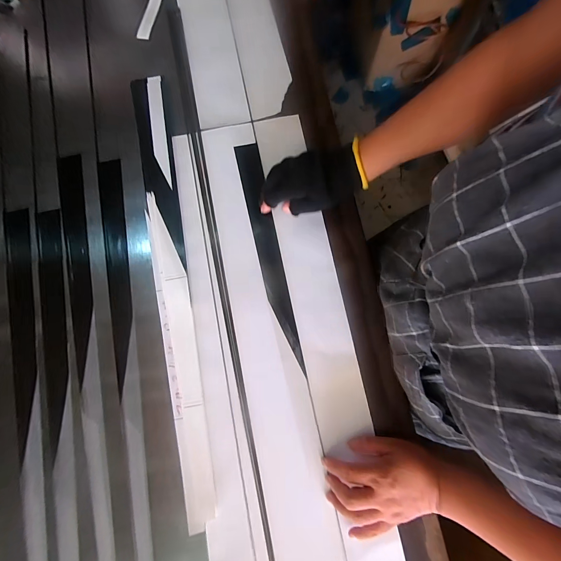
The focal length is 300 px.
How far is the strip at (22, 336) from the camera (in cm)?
45.7
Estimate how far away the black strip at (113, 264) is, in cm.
46.6
